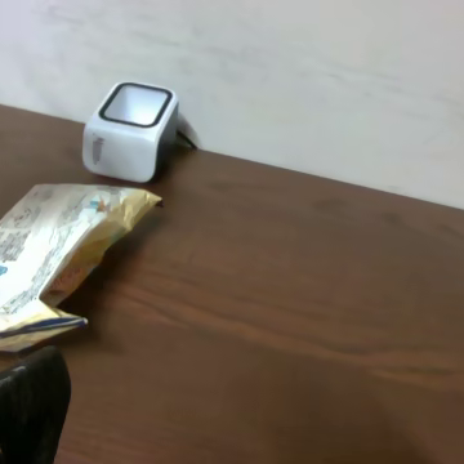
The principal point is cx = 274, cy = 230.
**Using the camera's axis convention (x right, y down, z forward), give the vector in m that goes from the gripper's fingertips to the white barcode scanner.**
(-0.166, -0.151, 0.386)

